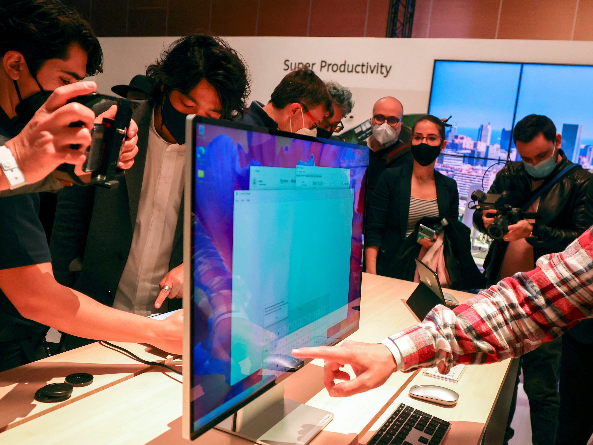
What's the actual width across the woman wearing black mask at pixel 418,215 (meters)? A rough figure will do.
about 0.4 m
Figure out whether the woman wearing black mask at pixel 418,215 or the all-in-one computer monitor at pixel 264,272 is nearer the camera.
the all-in-one computer monitor
